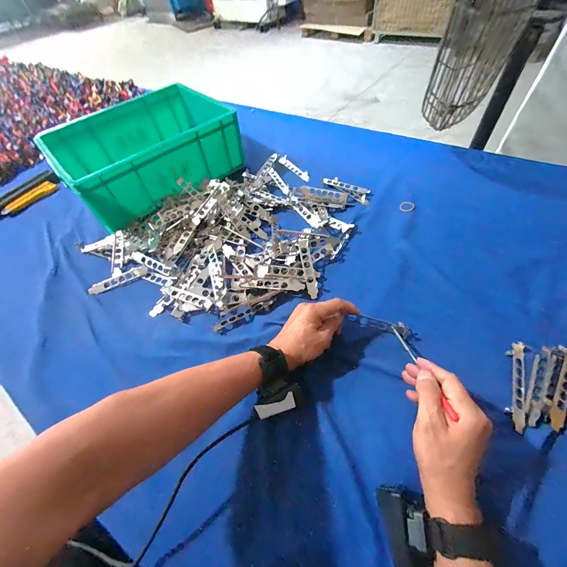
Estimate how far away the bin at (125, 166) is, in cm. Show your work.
Opposite edges: (59, 178), (236, 112)
Physical span ≈ 49.2 cm
Span in pixels = √((236 - 59)² + (178 - 112)²) = 189 px
Focal length ≈ 270 px
Distance from the camera = focal length · physical span / span in pixels = 270 · 49.2 / 189 = 70.3 cm
